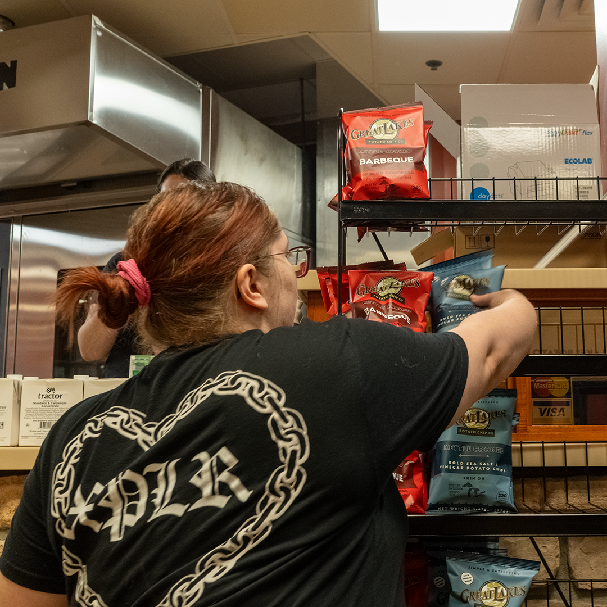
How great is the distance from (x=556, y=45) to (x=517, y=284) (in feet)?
7.11

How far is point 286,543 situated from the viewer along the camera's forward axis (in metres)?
0.71

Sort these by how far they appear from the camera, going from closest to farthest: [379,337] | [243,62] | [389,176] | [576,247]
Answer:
[379,337], [389,176], [576,247], [243,62]

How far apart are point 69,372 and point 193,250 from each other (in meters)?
2.51

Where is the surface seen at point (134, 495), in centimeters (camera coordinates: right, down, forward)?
(-21, 24, 74)

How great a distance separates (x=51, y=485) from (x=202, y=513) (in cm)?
23

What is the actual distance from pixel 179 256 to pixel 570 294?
0.93m

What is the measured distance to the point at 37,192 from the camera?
127 inches

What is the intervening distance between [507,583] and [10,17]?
117 inches

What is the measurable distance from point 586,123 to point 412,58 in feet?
6.39

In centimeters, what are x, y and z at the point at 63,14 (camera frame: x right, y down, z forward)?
(-110, -132, 271)

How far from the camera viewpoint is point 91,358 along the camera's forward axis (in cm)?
178

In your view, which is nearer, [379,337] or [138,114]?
[379,337]

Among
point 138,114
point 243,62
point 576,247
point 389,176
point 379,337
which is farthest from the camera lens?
point 243,62

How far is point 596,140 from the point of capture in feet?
4.24

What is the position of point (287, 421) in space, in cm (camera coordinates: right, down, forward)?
(-2, 14, 72)

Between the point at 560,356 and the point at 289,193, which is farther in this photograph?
the point at 289,193

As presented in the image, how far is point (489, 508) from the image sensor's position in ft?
3.75

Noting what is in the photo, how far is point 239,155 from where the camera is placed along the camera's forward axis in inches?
127

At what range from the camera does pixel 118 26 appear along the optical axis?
2814 millimetres

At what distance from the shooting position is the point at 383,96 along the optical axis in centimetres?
350

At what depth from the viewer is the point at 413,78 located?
3.26 m

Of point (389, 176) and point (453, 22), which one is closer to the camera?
point (389, 176)
